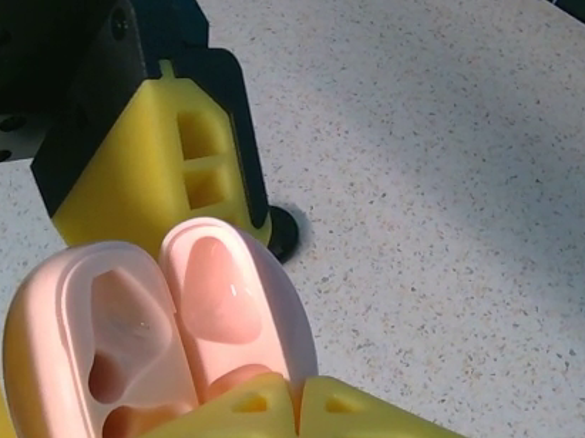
measured depth of the lid at <225, 300> - 0.095 meters
farther from viewpoint the case at <111, 350> vs pixel <336, 253> - Pixel <336, 253>
pixel <20, 168> depth (from camera) - 0.476 meters
camera range to pixel <340, 309> - 0.396 meters
pixel <567, 16> depth - 0.516 meters
pixel <0, 196> depth (from camera) - 0.463 meters
